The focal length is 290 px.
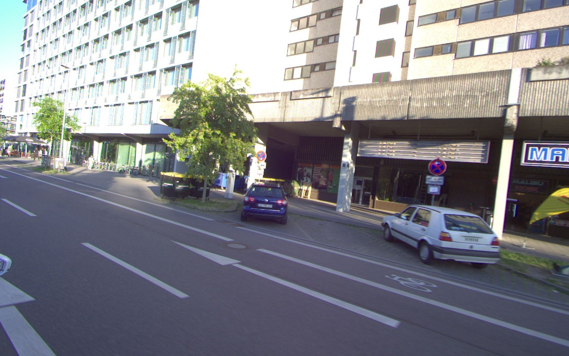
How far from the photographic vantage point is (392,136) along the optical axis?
19394 mm

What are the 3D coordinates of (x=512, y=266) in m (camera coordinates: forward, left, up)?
(7.97, -6.18, -2.11)

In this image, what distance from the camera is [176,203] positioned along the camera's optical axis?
13.5 metres

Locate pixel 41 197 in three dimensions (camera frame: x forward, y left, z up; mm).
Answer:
(10341, 8648, -375)

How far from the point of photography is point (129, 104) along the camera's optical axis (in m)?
32.1

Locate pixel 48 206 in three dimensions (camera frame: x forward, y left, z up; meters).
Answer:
(8.63, 7.00, -0.60)

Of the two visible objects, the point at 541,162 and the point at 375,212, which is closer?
the point at 541,162

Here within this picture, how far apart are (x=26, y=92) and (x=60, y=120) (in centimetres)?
5132

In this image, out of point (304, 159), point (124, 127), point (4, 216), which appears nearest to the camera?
point (4, 216)

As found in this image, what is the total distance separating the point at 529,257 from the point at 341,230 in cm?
586

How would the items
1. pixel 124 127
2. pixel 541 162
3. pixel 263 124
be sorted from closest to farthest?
pixel 541 162 → pixel 263 124 → pixel 124 127

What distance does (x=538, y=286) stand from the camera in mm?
6637

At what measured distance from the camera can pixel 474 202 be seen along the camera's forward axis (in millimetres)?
17927

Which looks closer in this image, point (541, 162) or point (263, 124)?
point (541, 162)

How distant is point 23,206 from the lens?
8080 millimetres

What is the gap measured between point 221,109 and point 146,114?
67.0 feet

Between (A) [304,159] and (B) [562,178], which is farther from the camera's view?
(A) [304,159]

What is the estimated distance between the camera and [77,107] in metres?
40.0

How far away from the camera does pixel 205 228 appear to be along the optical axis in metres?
8.68

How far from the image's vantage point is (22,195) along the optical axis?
32.7 feet

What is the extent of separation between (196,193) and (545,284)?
540 inches

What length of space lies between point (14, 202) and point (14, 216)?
252cm

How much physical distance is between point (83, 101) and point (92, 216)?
3883 centimetres
